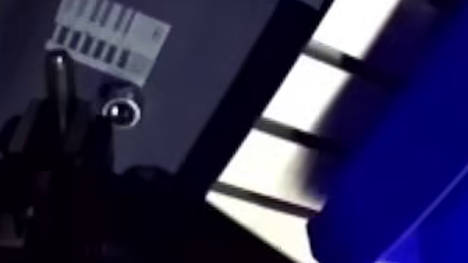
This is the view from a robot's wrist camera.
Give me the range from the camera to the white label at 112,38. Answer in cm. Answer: Roughly 24.5cm.
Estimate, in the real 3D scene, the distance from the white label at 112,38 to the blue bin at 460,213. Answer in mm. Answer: Best guess: 233mm.
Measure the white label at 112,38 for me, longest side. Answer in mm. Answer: My estimate is 51mm.
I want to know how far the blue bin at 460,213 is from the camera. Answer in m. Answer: 0.280m from the camera.
